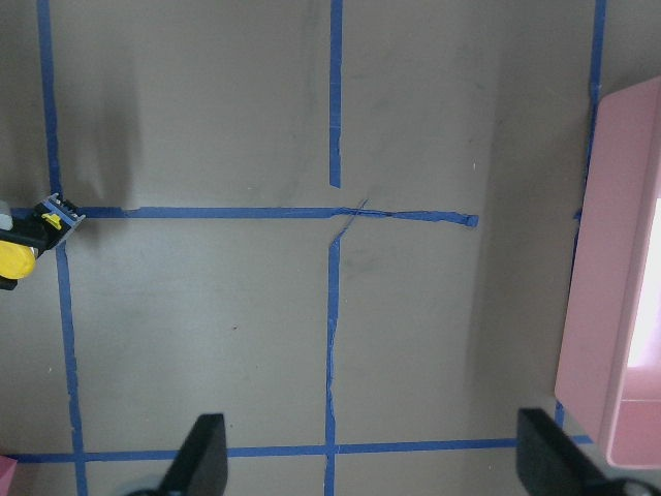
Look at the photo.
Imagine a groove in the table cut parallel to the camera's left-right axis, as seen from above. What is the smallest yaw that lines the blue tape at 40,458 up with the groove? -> 0 degrees
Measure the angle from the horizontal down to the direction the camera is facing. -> 79 degrees
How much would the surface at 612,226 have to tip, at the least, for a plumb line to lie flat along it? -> 4 degrees
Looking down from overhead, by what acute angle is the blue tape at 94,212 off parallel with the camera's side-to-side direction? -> 2 degrees
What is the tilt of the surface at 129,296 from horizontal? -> 0 degrees
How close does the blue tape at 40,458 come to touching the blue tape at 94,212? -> 23 centimetres
